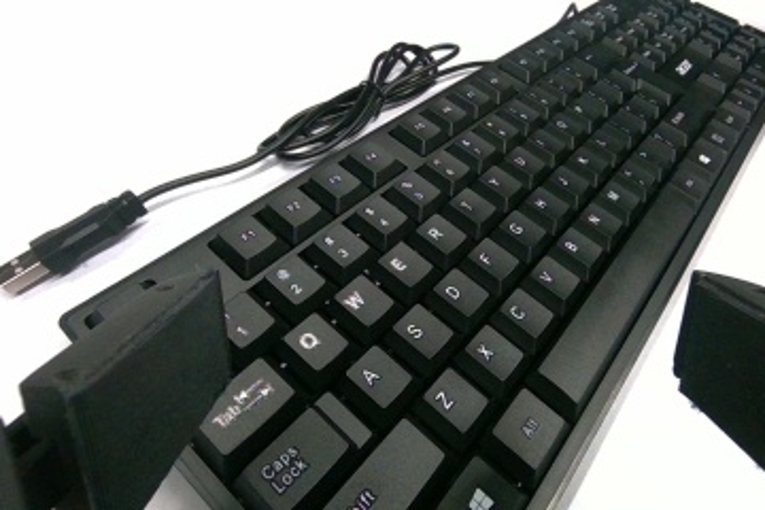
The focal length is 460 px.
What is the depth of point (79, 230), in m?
0.15
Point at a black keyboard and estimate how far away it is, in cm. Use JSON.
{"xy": [451, 270], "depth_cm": 15.6}
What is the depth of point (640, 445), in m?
0.14
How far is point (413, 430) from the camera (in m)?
0.12
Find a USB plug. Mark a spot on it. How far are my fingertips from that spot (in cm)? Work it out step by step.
Where the fingertips would meet: at (449, 285), depth ≈ 11.4 cm
USB plug: at (73, 241), depth ≈ 14.8 cm
Ahead = object depth − fingertip depth = 14.8 − 11.4 = 3.4 cm
Right of the fingertips ≈ -11.9 cm
Down from the fingertips ≈ -1.2 cm
Total distance = √(ahead² + right² + down²) = √(3.4² + (-11.9)² + (-1.2)²) = 12.4 cm
